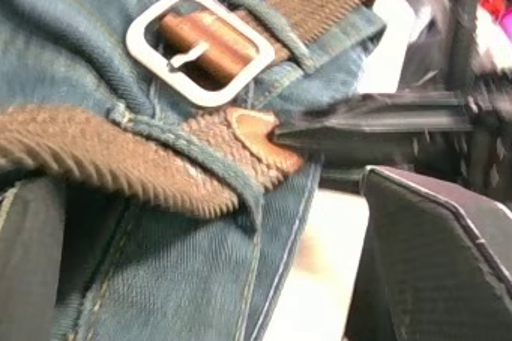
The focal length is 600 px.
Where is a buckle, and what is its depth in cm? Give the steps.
Position in the image: (164, 66)
Edges: (148, 9), (247, 85)
Size in pixels = √((247 - 148)² + (85 - 9)²) = 125 px
Physical size ≈ 3.9 cm
Distance = focal length · physical size / size in pixels = 600 · 3.9 / 125 = 18.7 cm
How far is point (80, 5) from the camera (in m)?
0.169
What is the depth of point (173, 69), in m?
0.175
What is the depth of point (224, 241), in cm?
15.1
